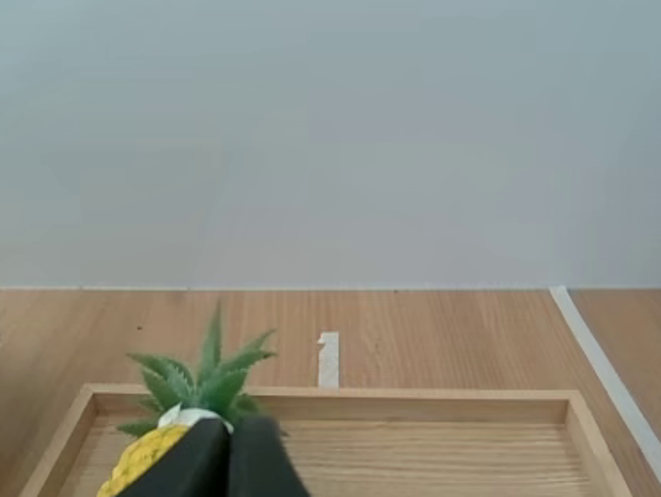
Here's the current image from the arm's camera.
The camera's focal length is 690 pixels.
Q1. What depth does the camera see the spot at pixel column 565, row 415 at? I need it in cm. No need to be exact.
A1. ~35 centimeters

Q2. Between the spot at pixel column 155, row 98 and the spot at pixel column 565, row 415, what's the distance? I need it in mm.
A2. ~312 millimeters

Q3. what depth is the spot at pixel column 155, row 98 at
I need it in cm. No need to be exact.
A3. ~45 centimeters

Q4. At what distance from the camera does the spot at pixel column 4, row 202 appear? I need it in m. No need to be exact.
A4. ~0.48 meters

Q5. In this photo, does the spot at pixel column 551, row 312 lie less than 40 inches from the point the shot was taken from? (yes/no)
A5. yes

